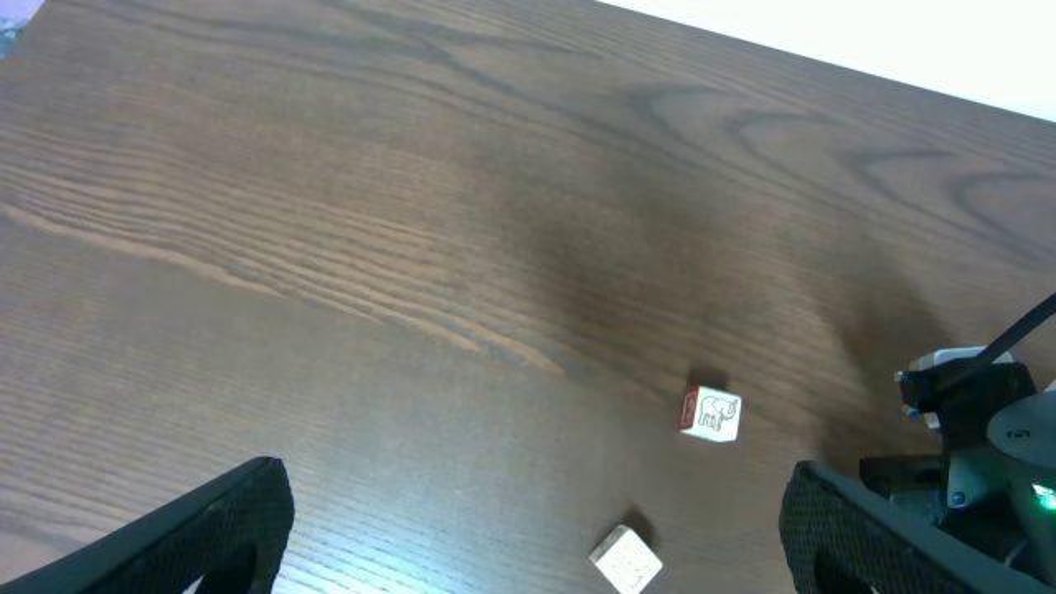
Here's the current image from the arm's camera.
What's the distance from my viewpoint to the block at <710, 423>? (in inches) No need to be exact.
14 inches
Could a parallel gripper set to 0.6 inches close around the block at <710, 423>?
no
